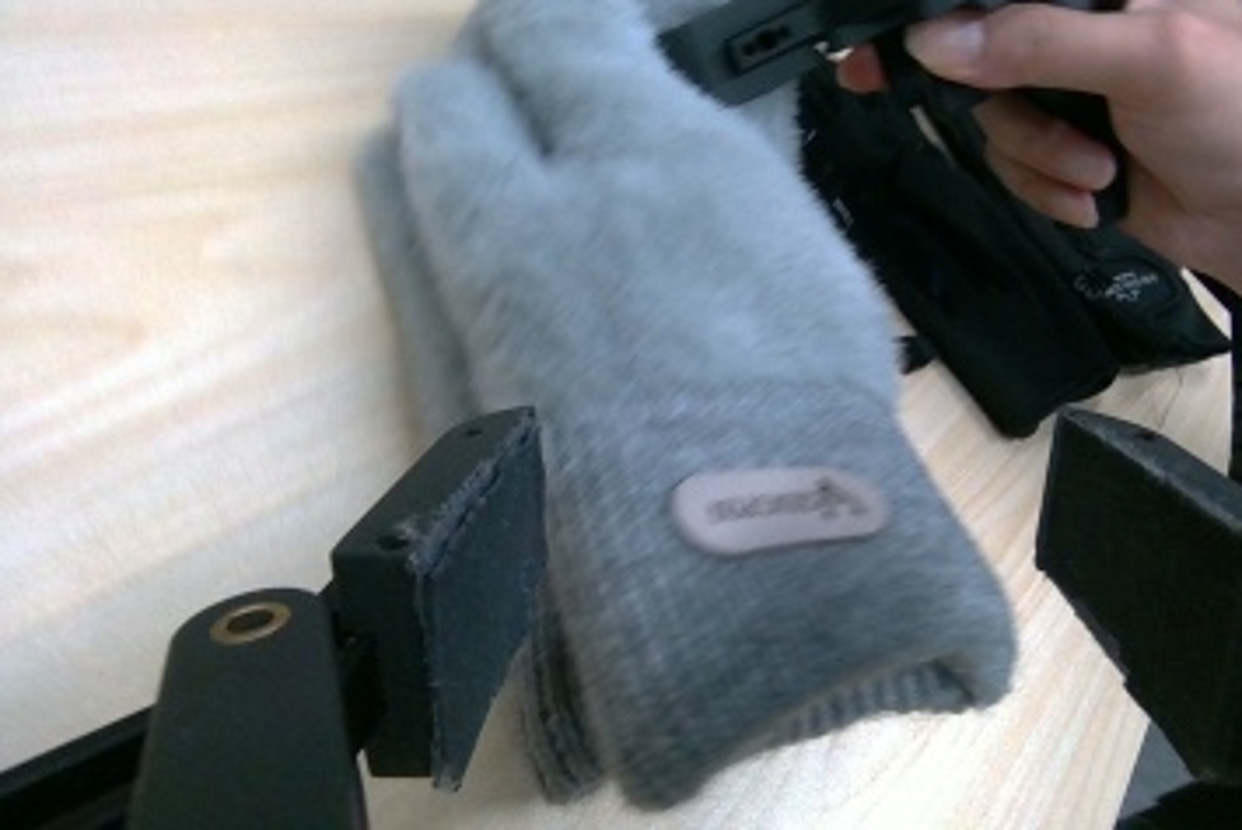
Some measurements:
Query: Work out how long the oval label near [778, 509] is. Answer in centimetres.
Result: 3.5
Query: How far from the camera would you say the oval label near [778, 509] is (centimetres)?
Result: 12.9
